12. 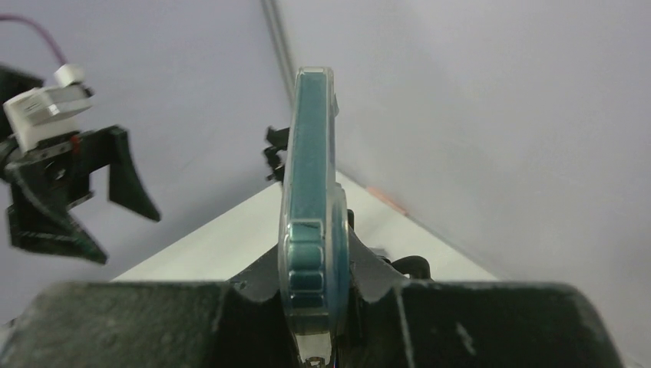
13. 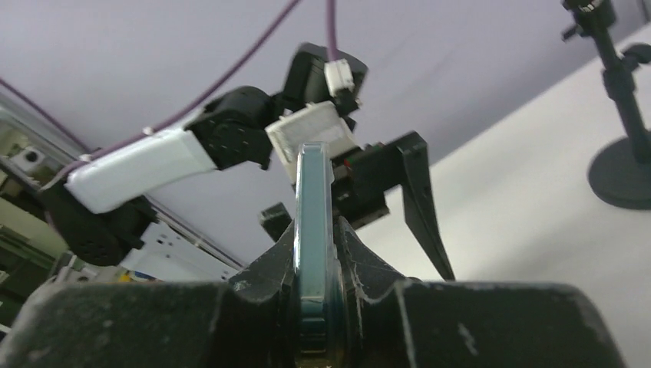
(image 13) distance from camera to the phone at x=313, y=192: 10 cm
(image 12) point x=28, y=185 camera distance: 30 cm
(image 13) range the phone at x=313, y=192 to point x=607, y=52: 36 cm
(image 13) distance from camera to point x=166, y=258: 45 cm
